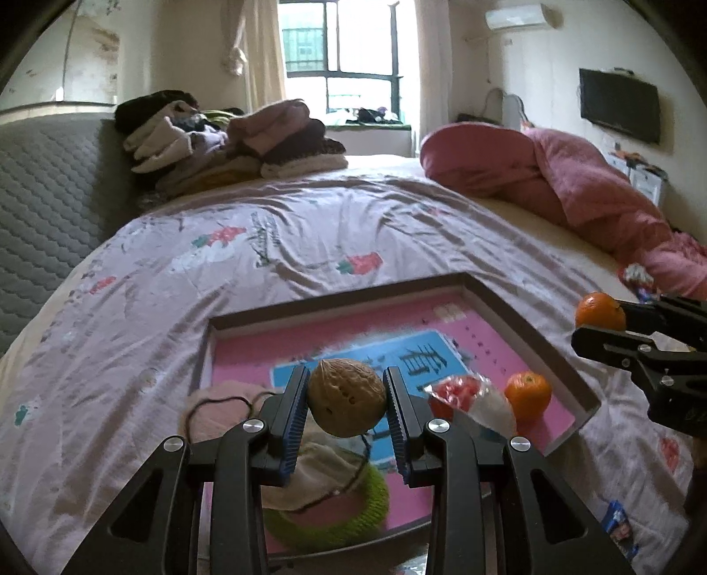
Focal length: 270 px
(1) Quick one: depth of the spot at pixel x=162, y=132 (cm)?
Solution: Roughly 76.7 cm.
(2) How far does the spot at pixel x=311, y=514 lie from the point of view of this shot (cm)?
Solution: Roughly 11.7 cm.
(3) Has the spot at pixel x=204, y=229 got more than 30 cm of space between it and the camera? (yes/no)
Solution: Yes.
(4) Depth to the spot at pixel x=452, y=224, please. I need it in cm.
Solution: Roughly 49.8 cm.
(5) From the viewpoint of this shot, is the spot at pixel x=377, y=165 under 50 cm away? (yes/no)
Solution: No.
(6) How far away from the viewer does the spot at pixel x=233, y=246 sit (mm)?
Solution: Roughly 444 mm.
